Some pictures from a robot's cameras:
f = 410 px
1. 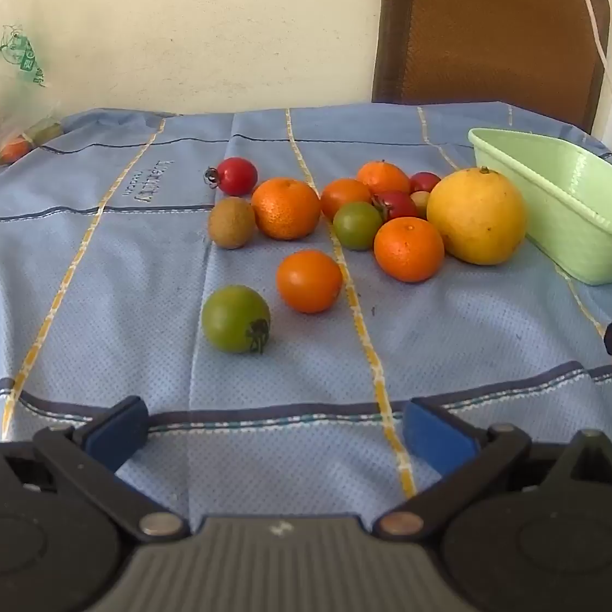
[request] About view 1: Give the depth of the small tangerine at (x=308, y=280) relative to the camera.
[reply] 18.2 cm
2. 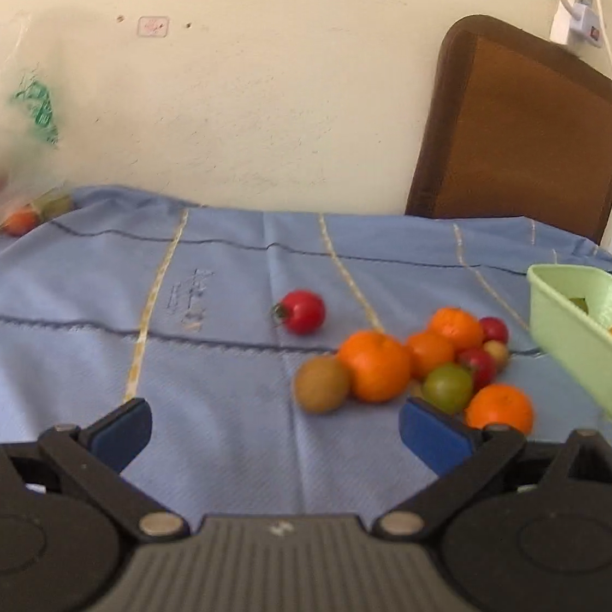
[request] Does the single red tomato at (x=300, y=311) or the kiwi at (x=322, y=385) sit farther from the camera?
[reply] The single red tomato
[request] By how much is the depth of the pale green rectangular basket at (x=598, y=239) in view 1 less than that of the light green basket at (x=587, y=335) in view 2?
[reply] 4.0 cm
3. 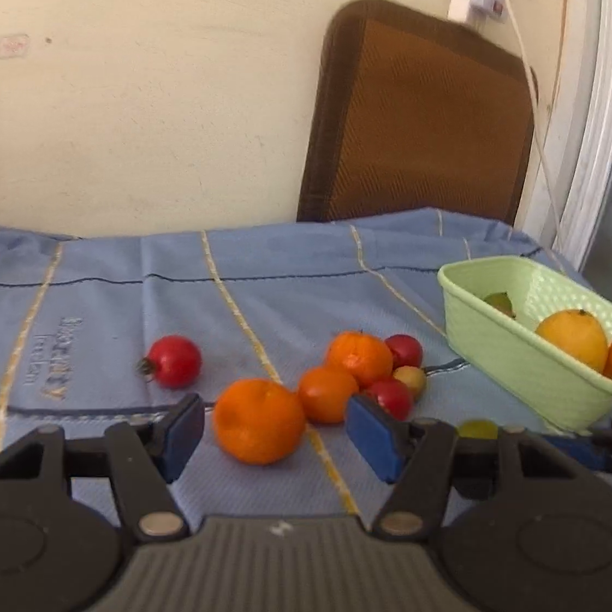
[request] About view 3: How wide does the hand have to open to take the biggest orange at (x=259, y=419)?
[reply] 4.2 cm
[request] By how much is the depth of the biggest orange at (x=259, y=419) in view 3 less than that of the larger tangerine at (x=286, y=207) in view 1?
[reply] 5.8 cm
